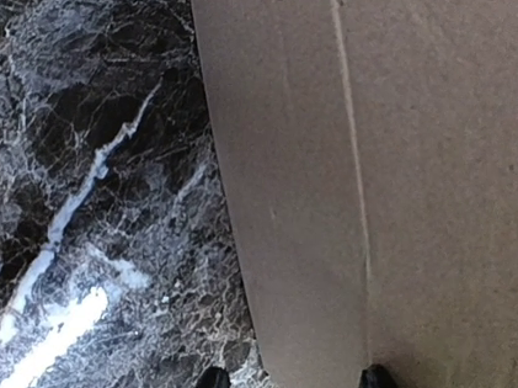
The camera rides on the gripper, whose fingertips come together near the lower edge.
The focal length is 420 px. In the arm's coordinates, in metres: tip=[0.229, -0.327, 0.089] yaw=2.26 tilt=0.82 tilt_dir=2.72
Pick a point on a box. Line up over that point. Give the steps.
Box: pixel (415, 54)
Spot straight below the gripper: (157, 295)
Offset right in the image ~ -0.004 m
Offset up in the image ~ 0.072 m
Image right, in the arm's axes = (cos(yaw), sin(yaw)) = (cos(2.26), sin(2.26)) = (-0.636, 0.772)
Image up, in the arm's axes = (-sin(yaw), cos(yaw)) = (-0.772, -0.636)
Move = offset right * image right + offset up * image up = -0.004 * (-0.636, 0.772) + 0.072 * (-0.772, -0.636) = (-0.053, -0.049) m
Goal = tip + move = (0.229, -0.327) + (-0.053, -0.049) = (0.176, -0.376) m
Length of the move = sqrt((-0.053)**2 + (-0.049)**2) = 0.072 m
Lined up before moving (within 0.02 m)? 0.072 >= 0.02, so no
